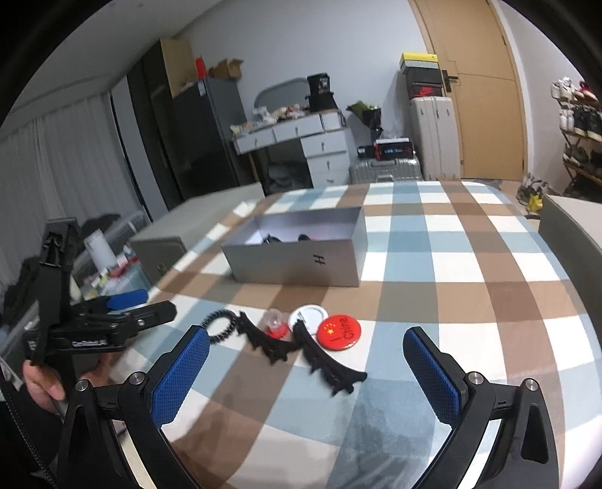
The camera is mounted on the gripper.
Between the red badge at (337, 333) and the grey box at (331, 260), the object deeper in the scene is the grey box.
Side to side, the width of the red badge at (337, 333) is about 4 centimetres.
